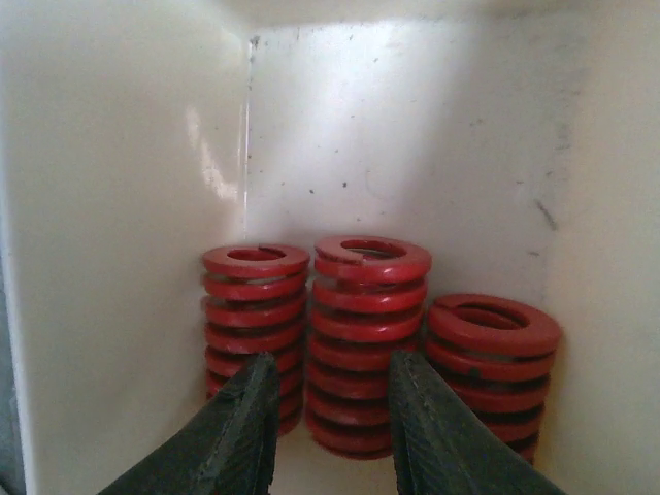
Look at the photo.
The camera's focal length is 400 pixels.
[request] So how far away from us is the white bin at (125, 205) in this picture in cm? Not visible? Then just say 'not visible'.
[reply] 9.9cm
